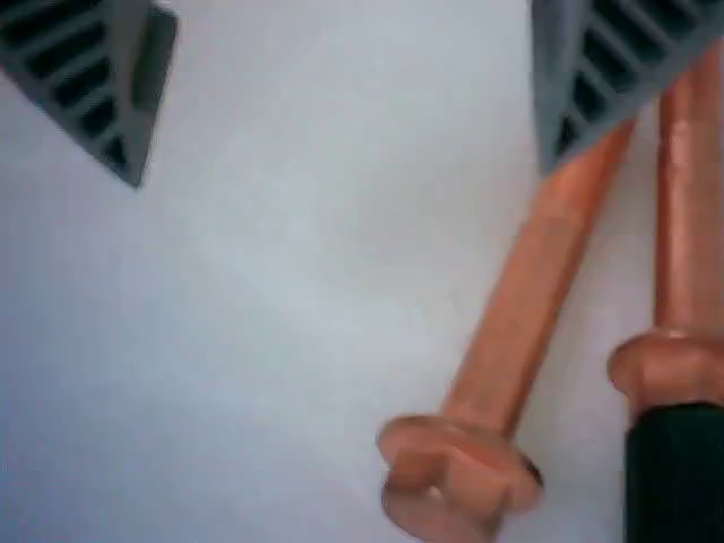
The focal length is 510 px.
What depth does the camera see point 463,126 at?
16.1 centimetres
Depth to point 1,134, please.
17.4 centimetres
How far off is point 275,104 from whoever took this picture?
16.5 centimetres
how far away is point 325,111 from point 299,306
7.1 centimetres
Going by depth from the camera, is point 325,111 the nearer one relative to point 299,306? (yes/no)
Yes
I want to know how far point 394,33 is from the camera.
15.4 centimetres
